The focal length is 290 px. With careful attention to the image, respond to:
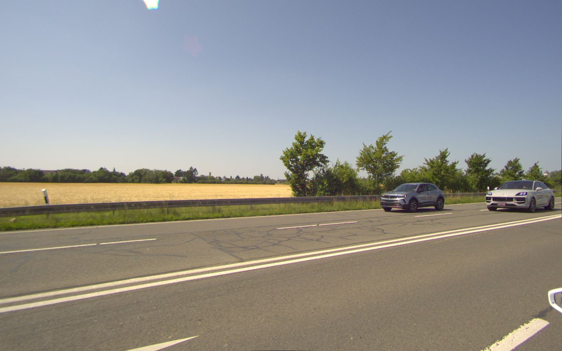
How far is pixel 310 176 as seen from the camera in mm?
22829

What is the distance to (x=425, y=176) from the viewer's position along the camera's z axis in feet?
103

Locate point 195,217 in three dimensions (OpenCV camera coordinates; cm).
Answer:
(-363, 159, 1198)

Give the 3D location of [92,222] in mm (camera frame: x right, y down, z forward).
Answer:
(-6749, 1533, 10226)

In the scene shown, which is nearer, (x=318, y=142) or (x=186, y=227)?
(x=186, y=227)

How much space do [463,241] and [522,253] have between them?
1.14 m

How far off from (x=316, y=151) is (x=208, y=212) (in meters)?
11.9

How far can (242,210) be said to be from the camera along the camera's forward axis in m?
13.7

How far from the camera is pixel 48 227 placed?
946cm

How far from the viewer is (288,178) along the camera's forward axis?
22.4 meters

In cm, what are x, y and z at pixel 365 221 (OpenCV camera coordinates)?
(295, 152, 1030)

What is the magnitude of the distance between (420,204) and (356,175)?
11.7 meters

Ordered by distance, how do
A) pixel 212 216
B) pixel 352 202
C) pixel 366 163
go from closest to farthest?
pixel 212 216, pixel 352 202, pixel 366 163

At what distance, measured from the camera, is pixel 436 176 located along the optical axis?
107ft

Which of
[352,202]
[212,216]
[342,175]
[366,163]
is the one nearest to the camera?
[212,216]

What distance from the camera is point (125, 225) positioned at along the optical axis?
985cm

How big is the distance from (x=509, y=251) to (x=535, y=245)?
123 centimetres

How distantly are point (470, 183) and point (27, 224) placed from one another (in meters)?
42.3

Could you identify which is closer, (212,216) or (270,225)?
(270,225)

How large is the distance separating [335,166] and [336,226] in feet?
44.8

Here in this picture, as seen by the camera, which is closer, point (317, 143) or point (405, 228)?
point (405, 228)

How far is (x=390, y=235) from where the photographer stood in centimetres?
740

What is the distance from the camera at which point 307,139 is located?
22689 mm
